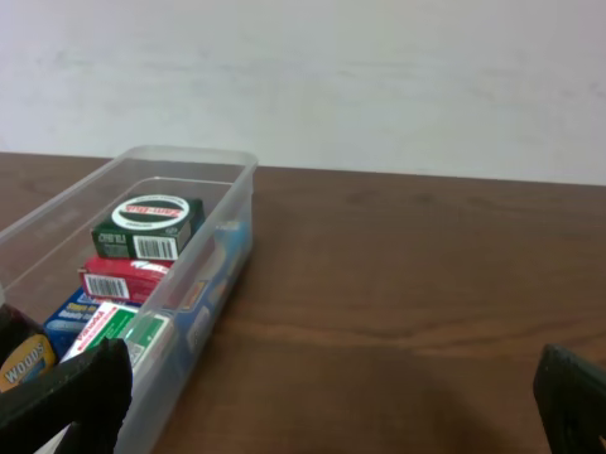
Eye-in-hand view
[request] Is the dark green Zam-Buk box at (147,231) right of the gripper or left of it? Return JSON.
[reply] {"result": "left"}
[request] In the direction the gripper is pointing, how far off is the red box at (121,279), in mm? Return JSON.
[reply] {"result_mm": 176}
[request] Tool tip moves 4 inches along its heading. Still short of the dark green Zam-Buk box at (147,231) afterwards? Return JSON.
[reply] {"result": true}
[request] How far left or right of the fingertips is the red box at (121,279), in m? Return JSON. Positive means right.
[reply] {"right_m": -0.151}
